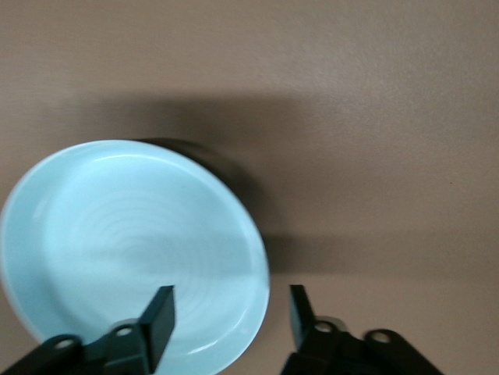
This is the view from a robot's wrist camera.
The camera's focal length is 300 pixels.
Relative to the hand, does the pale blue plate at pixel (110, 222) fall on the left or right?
For the pale blue plate at pixel (110, 222), it's left.
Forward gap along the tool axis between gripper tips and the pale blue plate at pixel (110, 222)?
I'd say 5.0 centimetres.
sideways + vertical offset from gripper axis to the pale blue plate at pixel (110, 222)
To line the gripper up with the pale blue plate at pixel (110, 222) in its own frame, it should move 8.7 centimetres to the left and 3.1 centimetres up.
